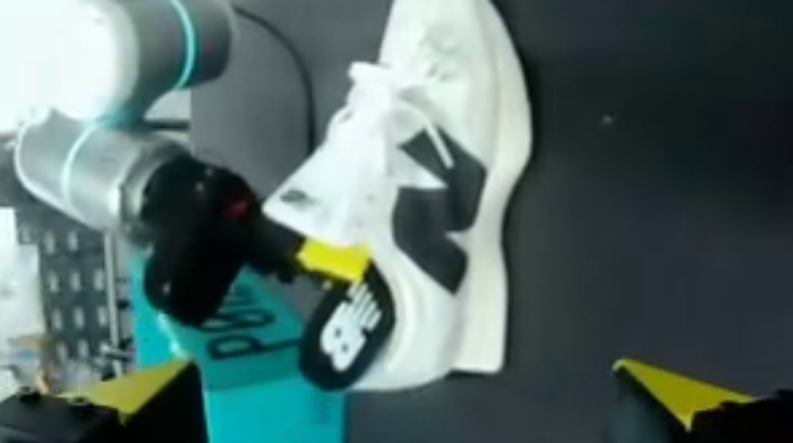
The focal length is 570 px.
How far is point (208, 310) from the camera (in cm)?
38.9
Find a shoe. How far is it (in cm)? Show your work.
Location: (420, 159)
Edge pixels: (302, 167), (510, 194)
Size in the image = √((510 - 302)² + (194 - 167)²) = 210 px
True size ≈ 13.3 cm
Distance from the camera = focal length · true size / size in the image = 570 · 13.3 / 210 = 36.1 cm
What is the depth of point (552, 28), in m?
0.350
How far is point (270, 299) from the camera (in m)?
0.696
